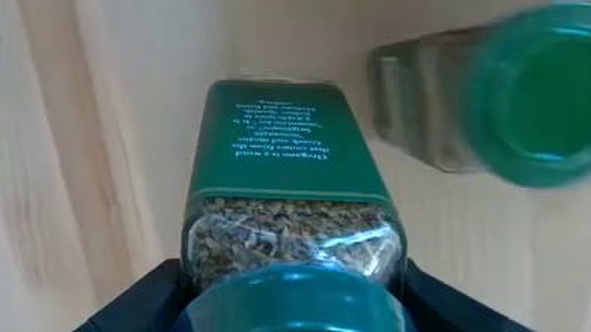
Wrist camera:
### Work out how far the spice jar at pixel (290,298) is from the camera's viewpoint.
Approximately 0.069 metres.

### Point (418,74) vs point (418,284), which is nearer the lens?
Point (418,284).

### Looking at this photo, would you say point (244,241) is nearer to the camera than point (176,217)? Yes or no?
Yes.

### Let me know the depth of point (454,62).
Approximately 0.142 metres.

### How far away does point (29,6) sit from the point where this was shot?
Approximately 0.250 metres.

